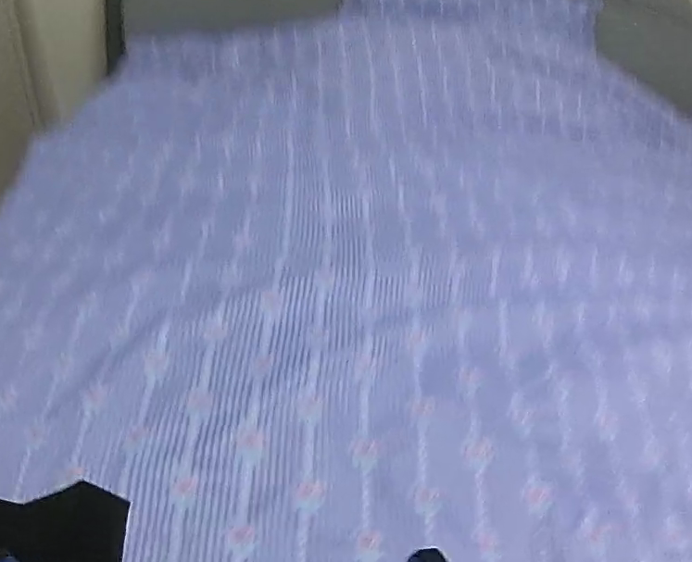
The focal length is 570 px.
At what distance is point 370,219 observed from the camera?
0.74m

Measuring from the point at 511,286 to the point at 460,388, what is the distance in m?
0.18

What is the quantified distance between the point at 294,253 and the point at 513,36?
3.080 ft

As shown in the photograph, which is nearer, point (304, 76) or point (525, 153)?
point (525, 153)

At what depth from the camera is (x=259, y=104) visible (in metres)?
1.06

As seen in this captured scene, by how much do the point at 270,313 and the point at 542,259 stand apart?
0.35 metres

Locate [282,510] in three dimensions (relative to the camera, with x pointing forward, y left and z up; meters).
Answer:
(0.415, 0.046, -0.177)

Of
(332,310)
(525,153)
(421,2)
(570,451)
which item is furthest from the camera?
(421,2)

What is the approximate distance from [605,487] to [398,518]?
0.20m

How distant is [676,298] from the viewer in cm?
67.8

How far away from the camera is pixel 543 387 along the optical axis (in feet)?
1.77

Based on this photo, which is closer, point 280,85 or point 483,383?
point 483,383

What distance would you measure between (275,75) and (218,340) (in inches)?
30.99

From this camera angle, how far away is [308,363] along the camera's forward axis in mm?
532

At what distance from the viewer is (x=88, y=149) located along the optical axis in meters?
0.92

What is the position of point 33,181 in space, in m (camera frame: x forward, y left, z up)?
(0.840, 0.501, 0.185)

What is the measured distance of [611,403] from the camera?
0.53 meters

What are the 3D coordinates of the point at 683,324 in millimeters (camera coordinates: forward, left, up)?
(640, -436, -29)

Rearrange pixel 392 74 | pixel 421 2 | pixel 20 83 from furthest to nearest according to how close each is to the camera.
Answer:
1. pixel 20 83
2. pixel 421 2
3. pixel 392 74

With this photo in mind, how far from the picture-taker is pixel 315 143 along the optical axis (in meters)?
0.92

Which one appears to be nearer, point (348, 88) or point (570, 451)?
point (570, 451)

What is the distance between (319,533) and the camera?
0.40 metres

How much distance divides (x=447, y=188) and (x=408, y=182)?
0.06m
